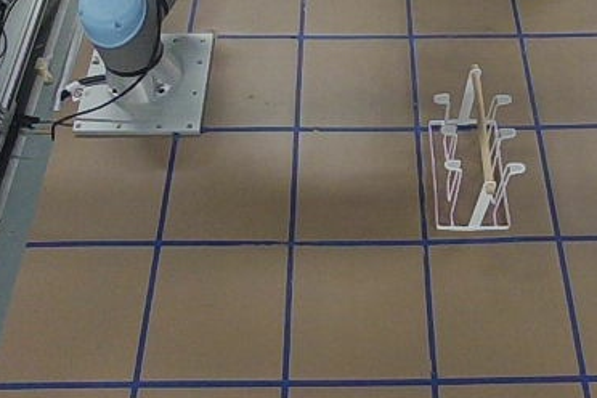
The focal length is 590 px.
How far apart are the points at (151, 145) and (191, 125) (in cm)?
8.5
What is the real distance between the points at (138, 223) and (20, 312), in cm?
23.6
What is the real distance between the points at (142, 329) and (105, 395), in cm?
11.0
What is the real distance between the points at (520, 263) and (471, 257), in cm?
8.6
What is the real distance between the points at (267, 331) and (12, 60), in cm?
167.5
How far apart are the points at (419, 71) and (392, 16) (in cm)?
16.3
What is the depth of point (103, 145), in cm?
116.1
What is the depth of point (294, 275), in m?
1.030
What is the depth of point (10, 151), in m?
2.043
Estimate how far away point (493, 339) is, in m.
0.976
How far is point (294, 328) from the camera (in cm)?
98.6
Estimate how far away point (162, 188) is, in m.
1.117
